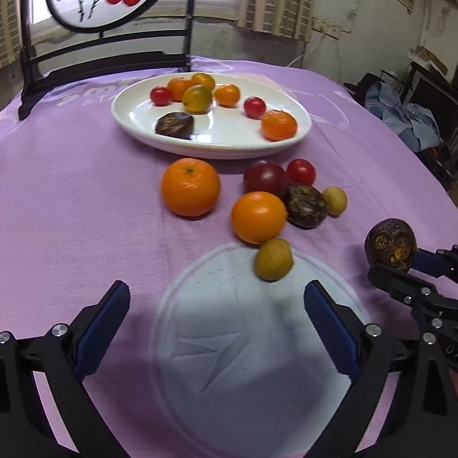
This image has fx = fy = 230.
Range to the small yellow fruit near column 273, row 262?
Answer:
~13.6 cm
The dark wrinkled fruit near column 390, row 242 vs the white plate, which is nearer the lens?
Answer:
The dark wrinkled fruit
I'm about to grab the small yellow fruit near column 273, row 262. How wide is it?
Answer:
~2.6 cm
Camera distance of the dark red fruit near column 267, row 176?
Answer:
~16.9 cm
